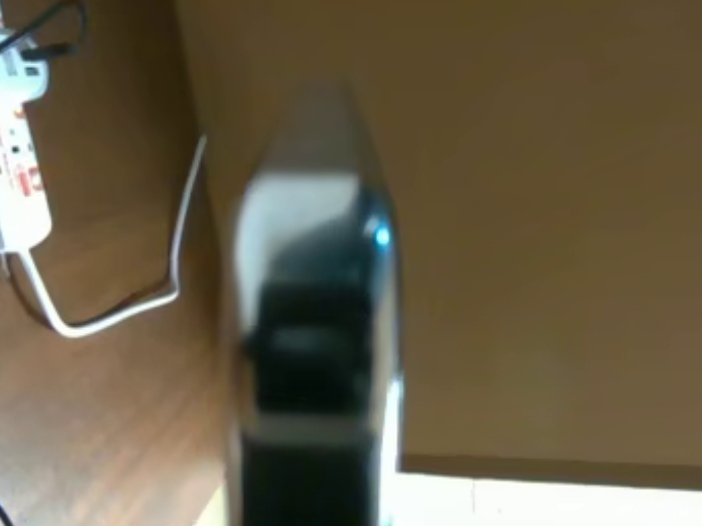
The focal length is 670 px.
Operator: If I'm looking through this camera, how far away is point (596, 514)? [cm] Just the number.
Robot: 252.3
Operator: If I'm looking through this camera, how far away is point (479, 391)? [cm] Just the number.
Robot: 86.3
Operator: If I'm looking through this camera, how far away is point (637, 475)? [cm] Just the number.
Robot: 84.1
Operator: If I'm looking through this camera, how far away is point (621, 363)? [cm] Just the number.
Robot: 81.3
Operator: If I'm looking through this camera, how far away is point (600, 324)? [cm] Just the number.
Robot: 80.7
